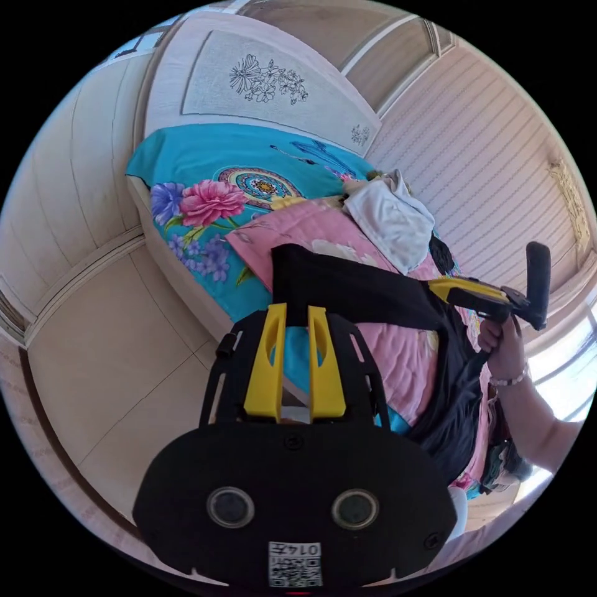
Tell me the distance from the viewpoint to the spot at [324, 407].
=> Roughly 0.061m.
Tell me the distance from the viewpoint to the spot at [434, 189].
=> Roughly 1.300m.
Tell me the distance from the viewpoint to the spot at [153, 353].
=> Roughly 0.723m.
